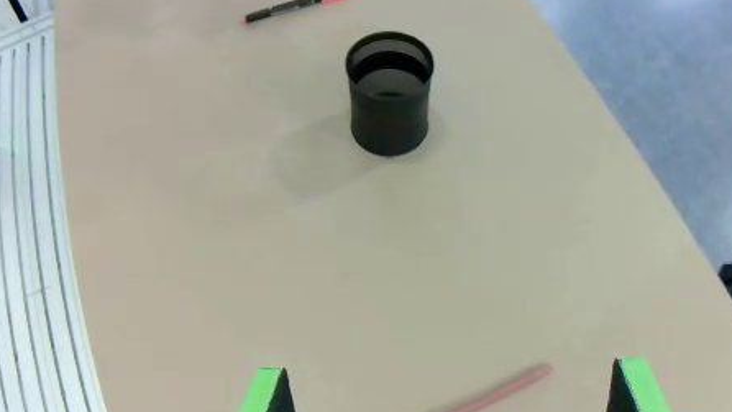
What is the longest dimension of the pen holder? Roughly is fine. about 123 millimetres
Judging by the image, how wide do you think the pen holder is? Roughly is fine. about 72 millimetres
